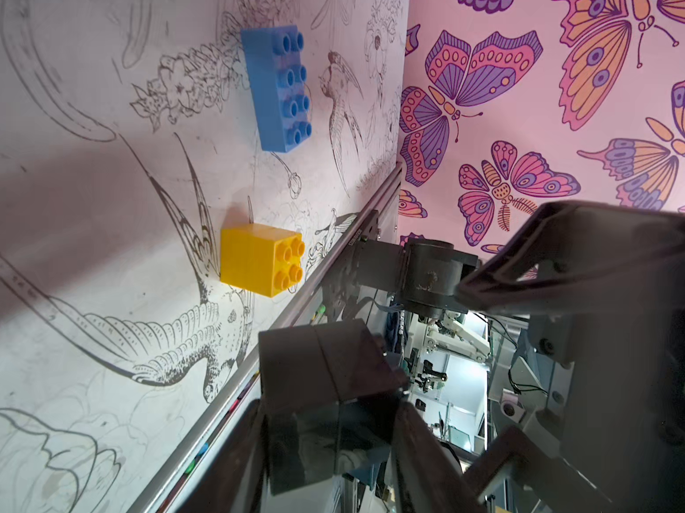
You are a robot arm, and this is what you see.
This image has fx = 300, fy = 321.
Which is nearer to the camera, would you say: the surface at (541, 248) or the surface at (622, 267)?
The surface at (622, 267)

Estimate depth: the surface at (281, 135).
~18.6 cm

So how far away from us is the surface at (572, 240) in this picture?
~12.4 cm

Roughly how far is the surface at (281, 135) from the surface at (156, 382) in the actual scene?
~14.9 cm

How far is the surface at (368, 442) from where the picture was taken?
~9.1 cm

